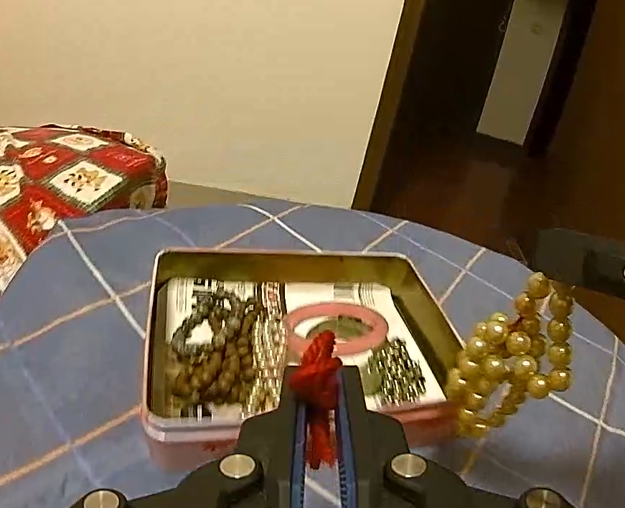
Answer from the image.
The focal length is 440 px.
depth from camera for the open tin box at (168, 288)
1: 63 centimeters
2: 32 centimeters
3: 123 centimeters
Answer: 2
For this image, determine the depth of the round blue checked table at (38, 387).
1: 23 centimeters
2: 16 centimeters
3: 48 centimeters
4: 33 centimeters
Answer: 1
Let me know how far beyond pixel (278, 270) pixel (26, 94) sits along the viewing direction.
1: 95 centimeters
2: 208 centimeters
Answer: 1
How far is pixel (419, 63) from pixel (237, 81)?
1: 187 centimeters
2: 49 centimeters
3: 96 centimeters
4: 25 centimeters
Answer: 1
